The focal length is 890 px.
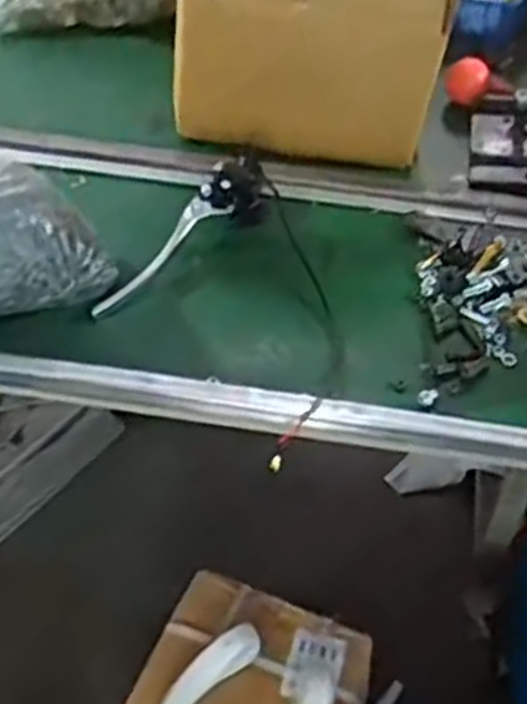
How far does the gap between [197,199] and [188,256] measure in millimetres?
55

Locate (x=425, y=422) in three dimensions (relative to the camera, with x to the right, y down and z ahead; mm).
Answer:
(129, 56, 694)

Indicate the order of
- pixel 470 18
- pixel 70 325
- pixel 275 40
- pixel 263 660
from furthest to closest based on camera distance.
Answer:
pixel 470 18, pixel 263 660, pixel 275 40, pixel 70 325

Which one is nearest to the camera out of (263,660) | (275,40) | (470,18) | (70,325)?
(70,325)

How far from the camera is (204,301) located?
2.614 feet

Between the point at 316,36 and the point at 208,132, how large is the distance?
0.144 metres

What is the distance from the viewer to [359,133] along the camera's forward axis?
89.1 centimetres

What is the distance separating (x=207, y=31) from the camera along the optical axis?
2.778ft

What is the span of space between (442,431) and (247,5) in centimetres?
43.6

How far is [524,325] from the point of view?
0.765 m

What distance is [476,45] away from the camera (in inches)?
44.03

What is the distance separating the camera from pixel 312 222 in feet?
2.749

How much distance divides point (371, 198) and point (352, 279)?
0.129m

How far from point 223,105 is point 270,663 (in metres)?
0.594

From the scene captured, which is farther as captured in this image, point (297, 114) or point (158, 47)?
point (158, 47)

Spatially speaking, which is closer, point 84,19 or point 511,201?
point 511,201

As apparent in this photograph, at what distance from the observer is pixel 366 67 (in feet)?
2.813

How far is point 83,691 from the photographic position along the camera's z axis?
5.258 feet

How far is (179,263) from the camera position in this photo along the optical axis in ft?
2.782

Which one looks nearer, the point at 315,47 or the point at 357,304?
the point at 357,304

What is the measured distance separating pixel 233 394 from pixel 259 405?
0.072 ft

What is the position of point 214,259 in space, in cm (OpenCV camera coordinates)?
(-4.4, -8.6, 83.3)

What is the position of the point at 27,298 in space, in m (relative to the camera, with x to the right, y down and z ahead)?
(-0.191, -0.043, 0.745)
